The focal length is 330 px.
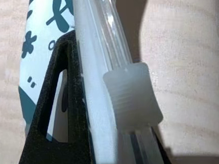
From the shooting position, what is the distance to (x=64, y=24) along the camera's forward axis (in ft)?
0.42

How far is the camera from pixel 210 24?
20.0cm

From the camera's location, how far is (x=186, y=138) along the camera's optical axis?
0.589 feet

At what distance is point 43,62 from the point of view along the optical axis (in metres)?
0.13

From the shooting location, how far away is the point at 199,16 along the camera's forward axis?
19.8cm

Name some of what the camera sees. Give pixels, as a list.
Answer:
- translucent slider (132, 98)

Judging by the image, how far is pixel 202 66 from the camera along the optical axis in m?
0.19

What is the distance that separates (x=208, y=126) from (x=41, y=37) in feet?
0.33

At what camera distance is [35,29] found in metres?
0.14

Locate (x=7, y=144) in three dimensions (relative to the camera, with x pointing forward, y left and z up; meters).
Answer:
(0.190, 0.061, -0.037)

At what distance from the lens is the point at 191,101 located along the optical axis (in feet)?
0.60

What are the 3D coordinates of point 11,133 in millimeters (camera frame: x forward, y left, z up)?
(191, 58, -30)
